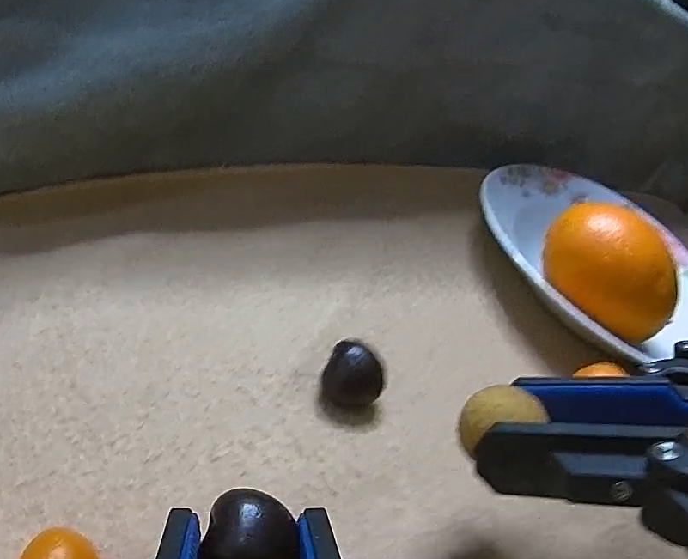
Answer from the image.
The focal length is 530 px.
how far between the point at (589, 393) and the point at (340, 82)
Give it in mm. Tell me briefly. Around 181mm, point to point.
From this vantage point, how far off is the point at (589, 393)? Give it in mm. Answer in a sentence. I'd say 137mm.
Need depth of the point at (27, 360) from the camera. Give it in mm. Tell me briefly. Roughly 166mm.
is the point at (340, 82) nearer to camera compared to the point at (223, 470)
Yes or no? no
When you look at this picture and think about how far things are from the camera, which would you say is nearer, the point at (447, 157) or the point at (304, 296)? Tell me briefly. Should be the point at (304, 296).
